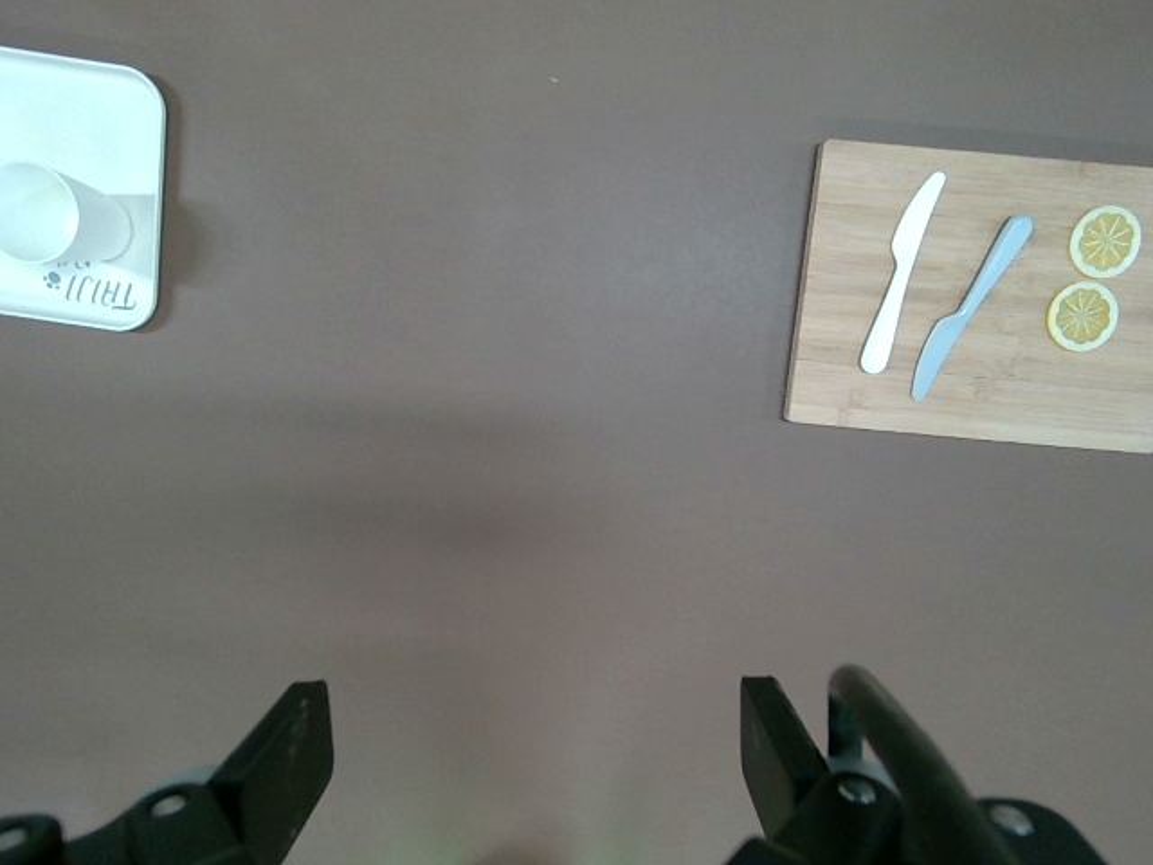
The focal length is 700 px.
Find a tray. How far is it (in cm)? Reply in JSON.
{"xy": [108, 298], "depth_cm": 61.4}
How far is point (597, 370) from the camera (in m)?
0.621
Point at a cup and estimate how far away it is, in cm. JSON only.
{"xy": [36, 213], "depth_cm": 60.2}
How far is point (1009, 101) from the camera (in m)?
0.581
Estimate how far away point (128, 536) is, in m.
0.650
